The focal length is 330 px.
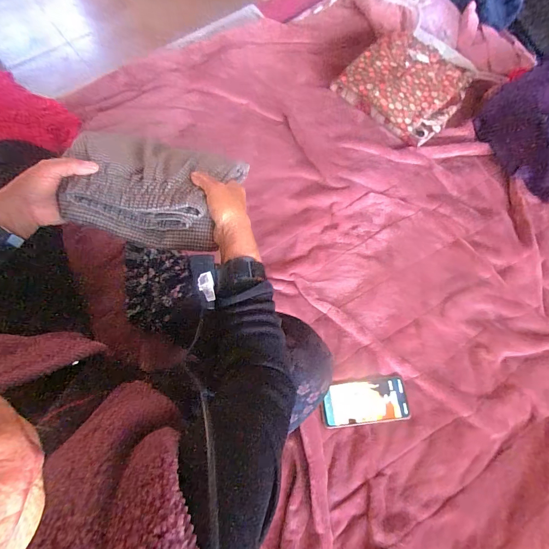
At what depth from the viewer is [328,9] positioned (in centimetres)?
94.9

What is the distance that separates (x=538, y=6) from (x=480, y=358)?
119.7 centimetres

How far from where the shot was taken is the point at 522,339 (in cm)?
66.6

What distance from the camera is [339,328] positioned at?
2.197 ft

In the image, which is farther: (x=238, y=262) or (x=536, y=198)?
(x=536, y=198)

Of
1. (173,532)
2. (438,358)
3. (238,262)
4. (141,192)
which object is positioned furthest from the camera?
(438,358)

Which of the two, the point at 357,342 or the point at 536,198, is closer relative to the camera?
the point at 357,342

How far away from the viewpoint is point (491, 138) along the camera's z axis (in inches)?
30.96

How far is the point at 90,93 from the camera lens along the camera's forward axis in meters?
0.820

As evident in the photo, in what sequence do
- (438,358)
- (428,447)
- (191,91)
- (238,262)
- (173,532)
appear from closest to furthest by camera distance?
(173,532) < (238,262) < (428,447) < (438,358) < (191,91)

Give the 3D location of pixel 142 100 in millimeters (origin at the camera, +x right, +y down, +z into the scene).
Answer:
(-338, -446, 840)

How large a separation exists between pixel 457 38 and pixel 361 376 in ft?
3.075

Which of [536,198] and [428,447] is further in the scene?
[536,198]

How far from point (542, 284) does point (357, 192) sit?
0.438 metres

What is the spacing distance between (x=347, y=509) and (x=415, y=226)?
0.581 m

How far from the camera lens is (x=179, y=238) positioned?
47.0cm

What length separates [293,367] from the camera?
404mm

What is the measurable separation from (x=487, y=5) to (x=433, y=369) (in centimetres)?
92.7

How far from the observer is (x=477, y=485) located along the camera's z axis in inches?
22.72

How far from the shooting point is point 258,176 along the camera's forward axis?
77.8 centimetres

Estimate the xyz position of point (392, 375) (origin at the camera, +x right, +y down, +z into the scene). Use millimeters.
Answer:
(232, 199, 643)

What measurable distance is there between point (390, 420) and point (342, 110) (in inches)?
28.98

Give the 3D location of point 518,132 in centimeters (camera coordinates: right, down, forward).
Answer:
(56.0, -32.7, 75.3)
